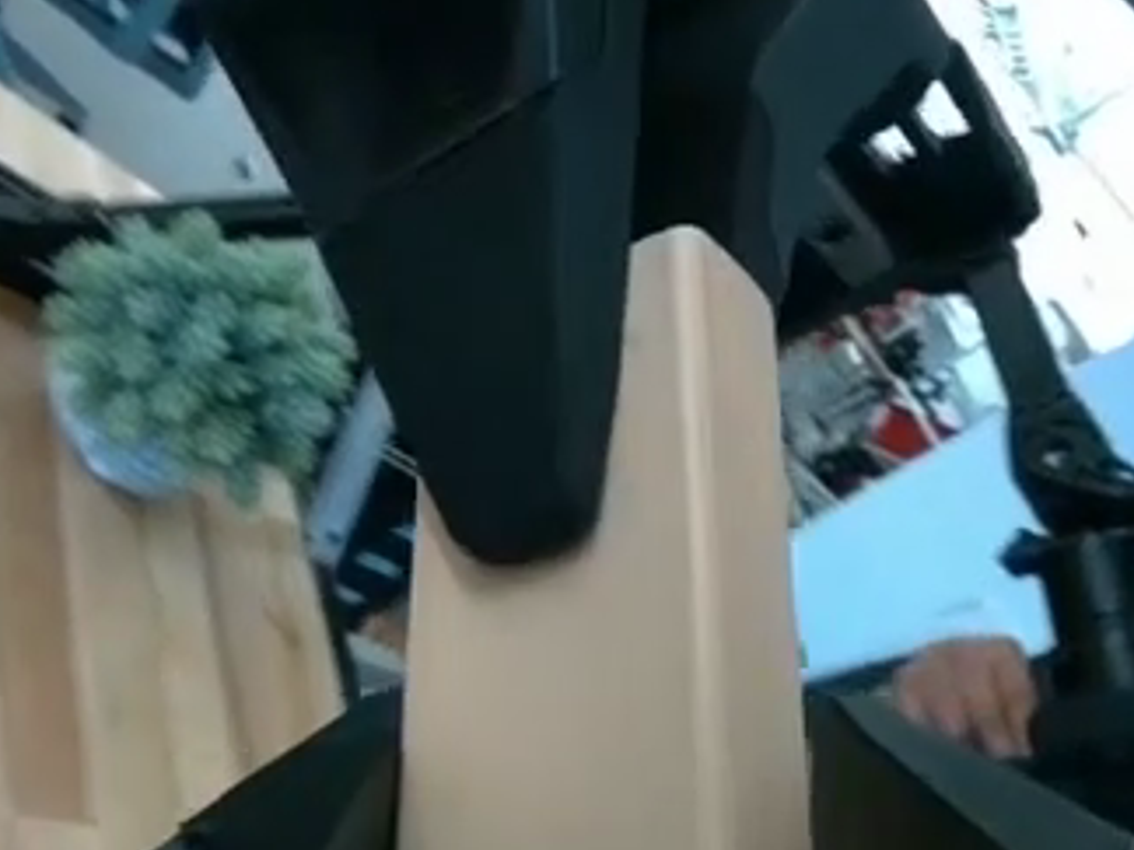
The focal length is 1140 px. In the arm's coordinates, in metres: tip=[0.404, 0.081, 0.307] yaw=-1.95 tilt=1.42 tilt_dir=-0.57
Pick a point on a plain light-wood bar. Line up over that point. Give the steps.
Plain light-wood bar: at (600, 718)
Spot straight below the gripper: below the picture
Offset right in the picture: about -0.017 m
Offset up in the picture: about -0.015 m, after correcting for the viewing angle (in raw pixels, the point is above the landing spot)
Picture right, in the arm's axes = (cos(yaw), sin(yaw)) = (cos(-1.95), sin(-1.95)) = (-0.370, -0.929)
Picture up, in the arm's axes = (-sin(yaw), cos(yaw)) = (0.929, -0.370)
Move = offset right * picture right + offset up * picture up = -0.017 * (-0.370, -0.929) + (-0.015) * (0.929, -0.370) = (-0.008, 0.021) m
Target = tip + move = (0.404, 0.081) + (-0.008, 0.021) = (0.396, 0.102) m
Distance to move = sqrt((-0.008)^2 + 0.021^2) = 0.022 m
Lined up before moving (within 0.02 m)? 0.022 >= 0.02, so no
